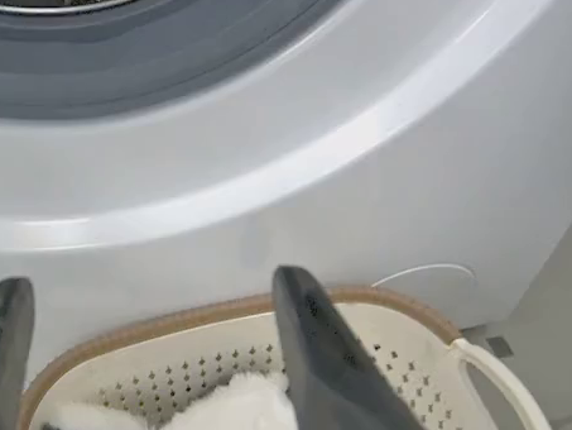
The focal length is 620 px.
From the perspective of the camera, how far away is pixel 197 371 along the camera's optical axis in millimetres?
455

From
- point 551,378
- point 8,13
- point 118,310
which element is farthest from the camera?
point 551,378

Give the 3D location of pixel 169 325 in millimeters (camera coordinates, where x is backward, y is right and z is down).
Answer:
(-419, -79, 76)

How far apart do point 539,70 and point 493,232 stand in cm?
13.4

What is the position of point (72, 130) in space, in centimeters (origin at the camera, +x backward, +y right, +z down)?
(-32.4, -11.3, -4.6)

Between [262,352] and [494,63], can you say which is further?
[262,352]

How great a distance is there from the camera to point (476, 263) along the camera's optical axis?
49.8 centimetres

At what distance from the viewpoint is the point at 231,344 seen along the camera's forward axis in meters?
0.450

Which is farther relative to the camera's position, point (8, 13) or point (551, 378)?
point (551, 378)

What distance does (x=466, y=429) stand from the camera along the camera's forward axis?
1.400ft

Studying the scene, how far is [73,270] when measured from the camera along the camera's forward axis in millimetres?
368

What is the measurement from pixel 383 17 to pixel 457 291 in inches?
10.14

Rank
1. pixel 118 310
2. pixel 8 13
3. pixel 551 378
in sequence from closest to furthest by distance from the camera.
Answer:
pixel 8 13, pixel 118 310, pixel 551 378

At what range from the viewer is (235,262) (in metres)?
0.409

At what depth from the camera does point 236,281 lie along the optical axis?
0.423m

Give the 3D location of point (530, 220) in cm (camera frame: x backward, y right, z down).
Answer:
(-47.8, 16.7, 0.6)

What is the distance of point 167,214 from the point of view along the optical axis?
372mm

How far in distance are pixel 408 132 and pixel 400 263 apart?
4.87 inches

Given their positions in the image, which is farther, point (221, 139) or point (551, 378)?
point (551, 378)

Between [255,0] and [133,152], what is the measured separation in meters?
0.101

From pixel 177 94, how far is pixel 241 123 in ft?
0.138

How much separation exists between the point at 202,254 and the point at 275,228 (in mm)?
49

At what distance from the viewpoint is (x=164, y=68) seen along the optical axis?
1.049 ft
